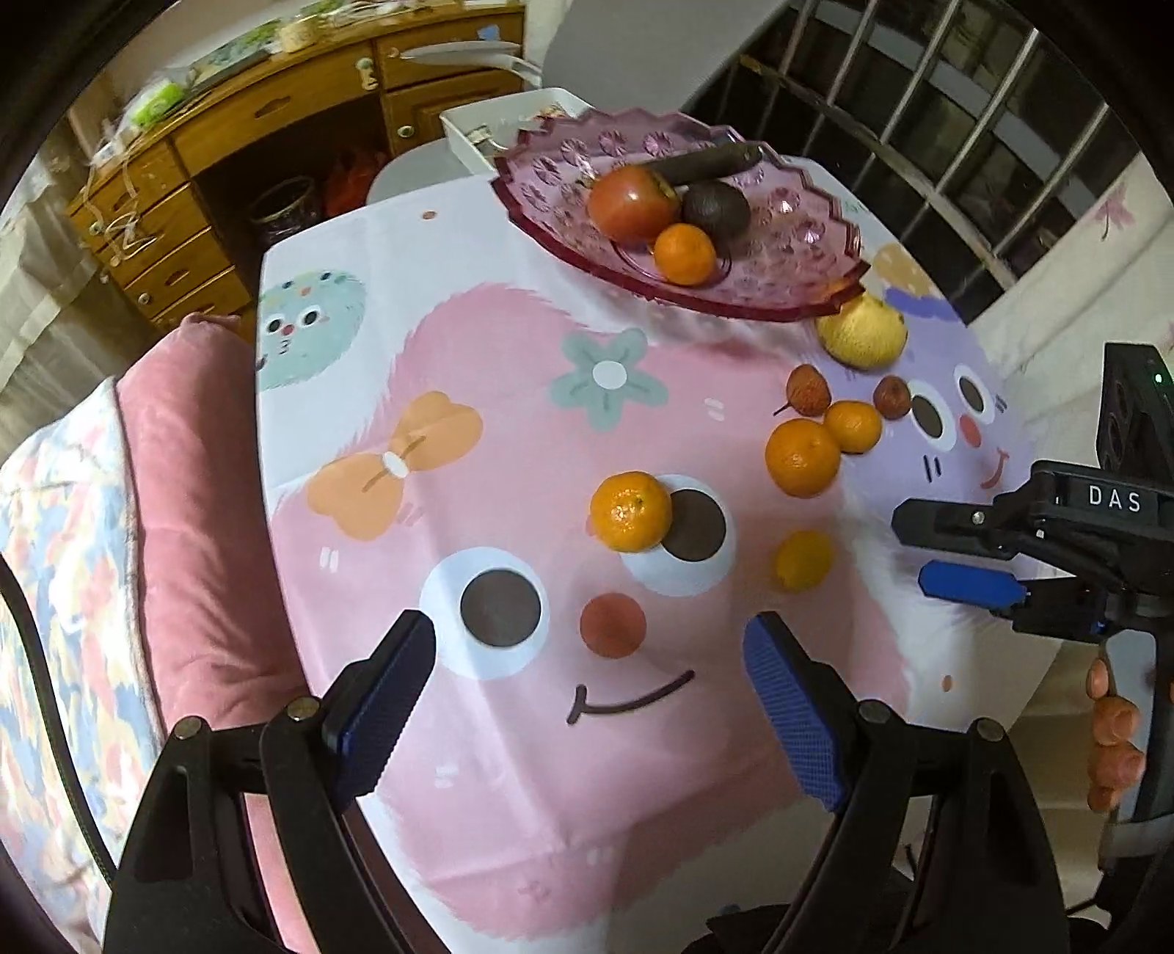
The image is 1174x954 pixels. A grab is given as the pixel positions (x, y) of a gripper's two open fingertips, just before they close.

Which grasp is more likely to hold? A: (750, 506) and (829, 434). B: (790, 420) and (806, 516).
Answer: B

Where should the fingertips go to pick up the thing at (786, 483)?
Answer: [[759, 421], [824, 510]]

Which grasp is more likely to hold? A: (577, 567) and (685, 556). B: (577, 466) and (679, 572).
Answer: B

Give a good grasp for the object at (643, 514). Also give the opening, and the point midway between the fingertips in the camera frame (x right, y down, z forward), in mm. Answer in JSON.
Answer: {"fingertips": [[577, 488], [676, 553]], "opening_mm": 62, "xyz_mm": [22, 12, 234]}

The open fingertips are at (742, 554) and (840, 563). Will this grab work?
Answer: Yes

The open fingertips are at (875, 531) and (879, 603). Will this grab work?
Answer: No

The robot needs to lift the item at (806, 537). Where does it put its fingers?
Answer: [[779, 521], [807, 608]]

